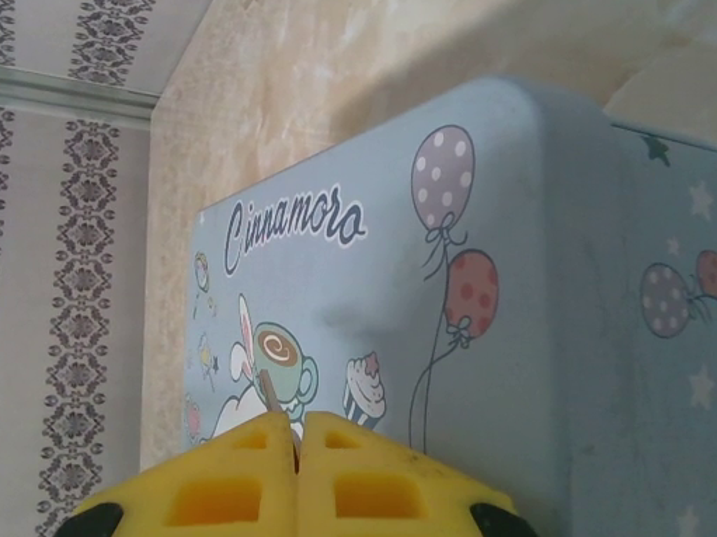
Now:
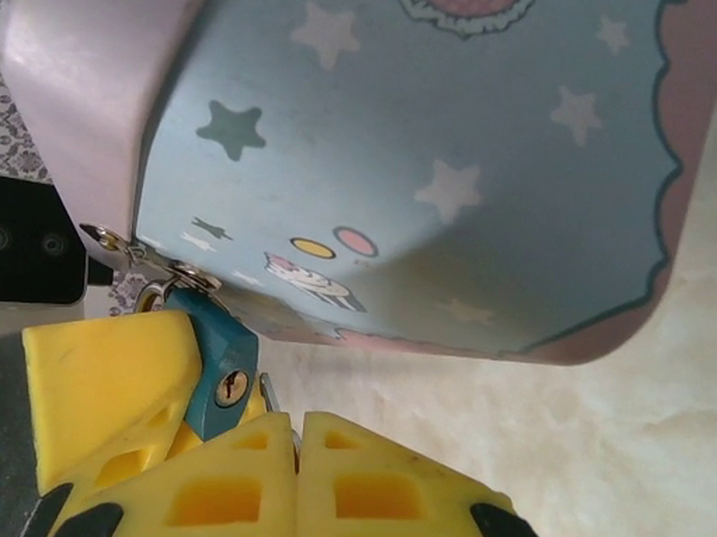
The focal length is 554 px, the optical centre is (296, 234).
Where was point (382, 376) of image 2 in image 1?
out of view
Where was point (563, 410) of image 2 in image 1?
out of view
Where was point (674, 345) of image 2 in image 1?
out of view
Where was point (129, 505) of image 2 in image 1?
on the gripper
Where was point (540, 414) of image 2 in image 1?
out of view
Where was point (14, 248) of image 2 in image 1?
out of view
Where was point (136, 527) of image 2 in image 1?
on the gripper
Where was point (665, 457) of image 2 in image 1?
out of view
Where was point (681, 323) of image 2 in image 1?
out of view
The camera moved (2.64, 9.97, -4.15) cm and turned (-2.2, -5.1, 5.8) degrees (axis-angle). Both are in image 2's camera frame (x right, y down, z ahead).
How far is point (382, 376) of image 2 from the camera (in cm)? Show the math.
In image 1: out of view, so can't triangulate
Depth ≈ 25.9 cm
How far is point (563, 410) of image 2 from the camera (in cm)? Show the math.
In image 1: out of view, so can't triangulate
Depth ≈ 16.0 cm
